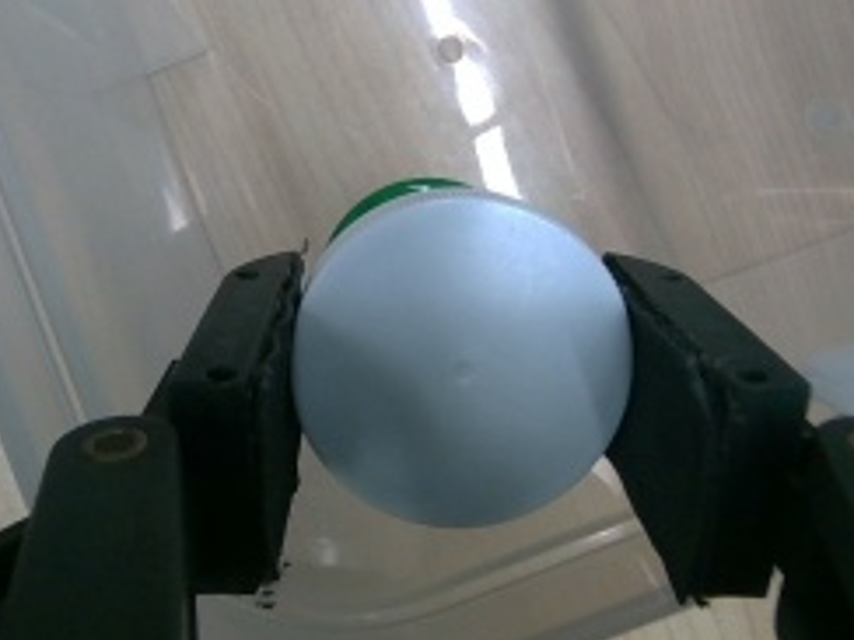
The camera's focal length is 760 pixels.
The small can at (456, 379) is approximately four centimetres in width.
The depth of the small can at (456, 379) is nine centimetres.
